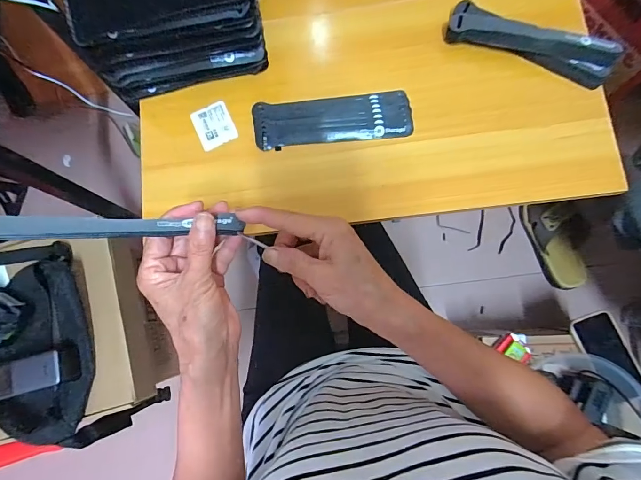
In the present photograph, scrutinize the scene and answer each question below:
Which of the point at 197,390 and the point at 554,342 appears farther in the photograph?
the point at 554,342

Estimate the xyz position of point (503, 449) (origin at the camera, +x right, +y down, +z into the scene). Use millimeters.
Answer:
(123, 143, 243)

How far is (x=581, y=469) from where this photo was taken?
25.5 centimetres

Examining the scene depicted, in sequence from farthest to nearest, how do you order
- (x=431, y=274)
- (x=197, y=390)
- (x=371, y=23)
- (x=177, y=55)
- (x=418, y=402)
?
(x=431, y=274) > (x=371, y=23) > (x=177, y=55) > (x=418, y=402) > (x=197, y=390)

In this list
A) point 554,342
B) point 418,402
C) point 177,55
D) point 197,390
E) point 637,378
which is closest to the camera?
point 197,390

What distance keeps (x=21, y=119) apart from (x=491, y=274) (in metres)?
1.243

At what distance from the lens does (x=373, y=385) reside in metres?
0.387

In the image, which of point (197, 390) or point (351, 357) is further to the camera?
point (351, 357)

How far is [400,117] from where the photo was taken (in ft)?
1.538

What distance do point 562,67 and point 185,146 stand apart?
19.35 inches

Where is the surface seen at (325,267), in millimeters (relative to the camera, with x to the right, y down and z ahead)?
(3, 21, 266)

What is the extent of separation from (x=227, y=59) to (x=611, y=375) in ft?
2.697

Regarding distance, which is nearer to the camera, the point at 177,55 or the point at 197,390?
the point at 197,390

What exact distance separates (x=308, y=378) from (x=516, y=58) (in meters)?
0.479

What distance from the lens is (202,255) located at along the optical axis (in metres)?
0.260

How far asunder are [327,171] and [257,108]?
129 millimetres

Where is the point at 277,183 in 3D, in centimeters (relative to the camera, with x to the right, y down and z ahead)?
(-5.6, -7.2, 46.1)

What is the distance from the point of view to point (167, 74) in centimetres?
46.2

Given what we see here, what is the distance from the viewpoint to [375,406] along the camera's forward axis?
0.334m

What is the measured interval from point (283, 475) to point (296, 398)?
0.164 m

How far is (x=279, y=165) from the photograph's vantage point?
0.466 meters

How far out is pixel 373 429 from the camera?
0.925 feet

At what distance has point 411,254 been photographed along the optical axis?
3.091 feet
